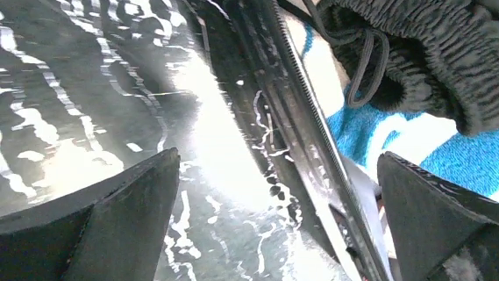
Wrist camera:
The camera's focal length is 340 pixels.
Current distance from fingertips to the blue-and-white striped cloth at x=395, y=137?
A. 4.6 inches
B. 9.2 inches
A
